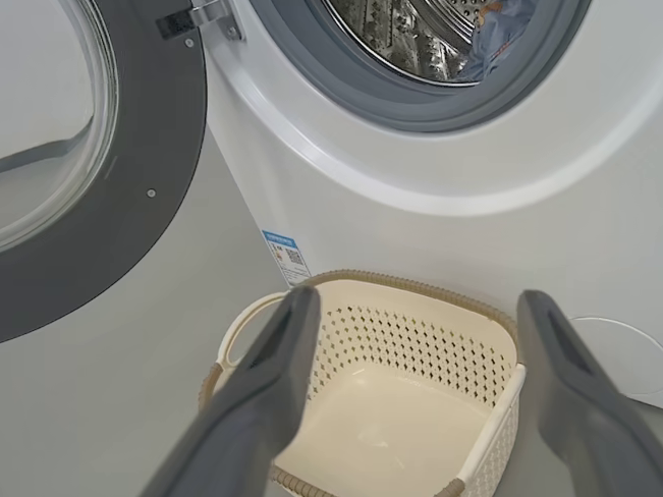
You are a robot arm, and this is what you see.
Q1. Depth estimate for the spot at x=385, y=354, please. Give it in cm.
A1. 58.7cm

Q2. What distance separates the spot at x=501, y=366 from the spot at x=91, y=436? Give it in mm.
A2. 517mm

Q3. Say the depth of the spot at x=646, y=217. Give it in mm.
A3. 318mm

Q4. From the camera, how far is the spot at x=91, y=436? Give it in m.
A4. 0.670m

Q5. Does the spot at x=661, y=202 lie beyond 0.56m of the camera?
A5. No

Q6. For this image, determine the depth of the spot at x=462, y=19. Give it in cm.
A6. 62.3cm

